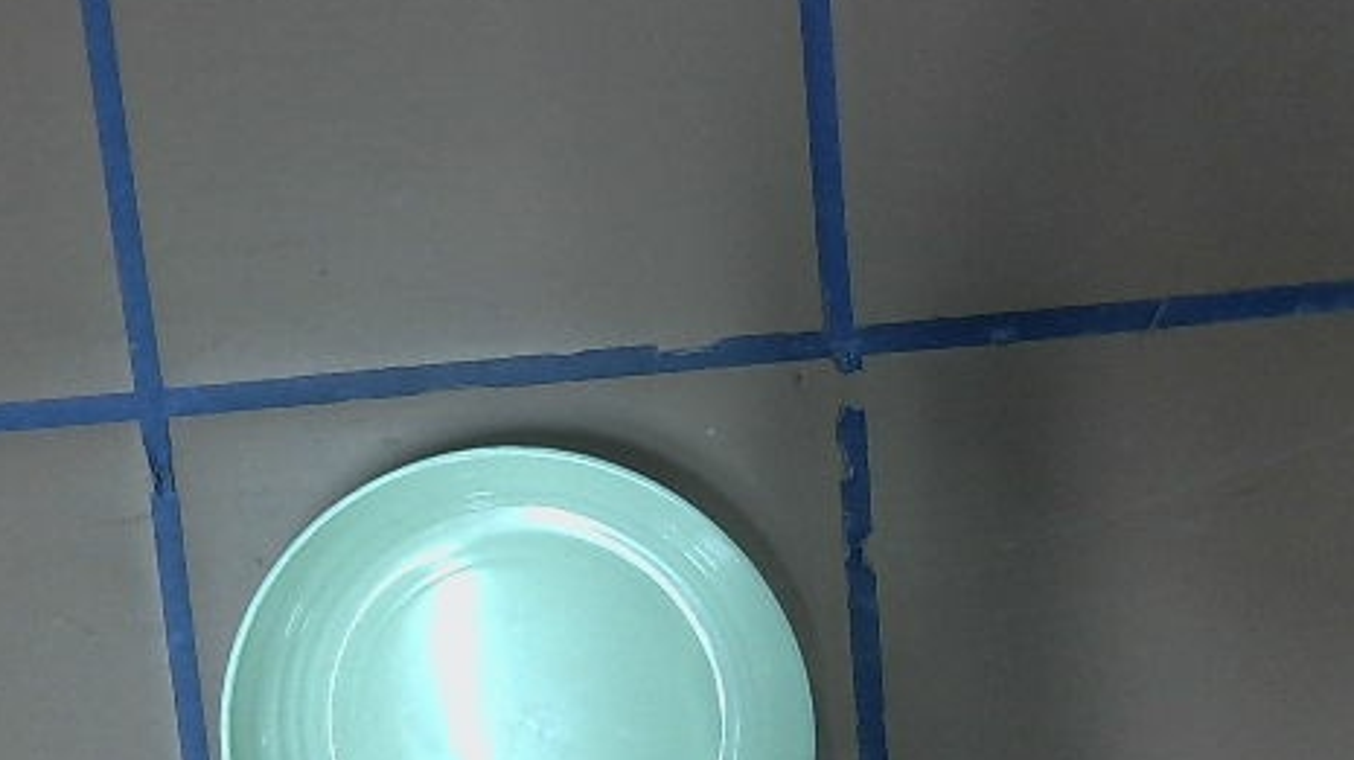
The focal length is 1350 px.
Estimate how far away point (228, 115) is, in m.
0.462
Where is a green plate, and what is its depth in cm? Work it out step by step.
Location: (519, 732)
Edges: (224, 721), (814, 753)
Size in the image = √((814 - 224)² + (753 - 721)²) = 591 px
Real size ≈ 20.7 cm
Depth = focal length · real size / size in the image = 1350 · 20.7 / 591 = 47.3 cm
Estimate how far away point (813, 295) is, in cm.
46.1
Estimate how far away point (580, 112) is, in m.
0.457
